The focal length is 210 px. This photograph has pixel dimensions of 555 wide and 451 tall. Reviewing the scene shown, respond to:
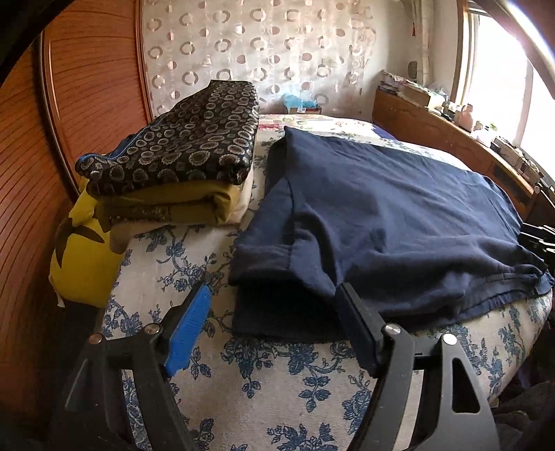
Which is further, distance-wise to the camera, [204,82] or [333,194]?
[204,82]

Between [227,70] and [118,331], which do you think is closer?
[118,331]

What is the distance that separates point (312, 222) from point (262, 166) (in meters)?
0.14

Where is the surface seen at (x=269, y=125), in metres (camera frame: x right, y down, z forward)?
(-0.017, -0.645, 1.167)

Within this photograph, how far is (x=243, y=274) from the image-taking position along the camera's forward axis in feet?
0.43

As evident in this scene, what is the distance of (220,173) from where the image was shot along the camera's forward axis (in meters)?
0.16

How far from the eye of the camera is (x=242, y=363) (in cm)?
11.1

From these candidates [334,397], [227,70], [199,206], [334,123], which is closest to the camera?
[334,397]

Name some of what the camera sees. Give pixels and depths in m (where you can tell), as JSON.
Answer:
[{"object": "navy blue garment", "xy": [382, 208], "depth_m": 0.187}, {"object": "yellow pillow", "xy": [80, 257]}, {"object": "flowered bedcover", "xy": [264, 382], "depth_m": 0.104}]

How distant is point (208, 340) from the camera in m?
0.12

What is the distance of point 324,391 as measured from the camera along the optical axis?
0.324 feet

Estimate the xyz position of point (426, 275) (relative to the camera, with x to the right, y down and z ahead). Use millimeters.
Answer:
(121, 33, 135)

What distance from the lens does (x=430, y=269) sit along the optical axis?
0.439 feet

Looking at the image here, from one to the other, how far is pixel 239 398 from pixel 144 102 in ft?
4.21

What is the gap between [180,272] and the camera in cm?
15.3

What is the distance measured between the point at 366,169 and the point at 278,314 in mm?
213

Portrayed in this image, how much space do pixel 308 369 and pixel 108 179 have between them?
210 mm

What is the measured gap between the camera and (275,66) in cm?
153.9
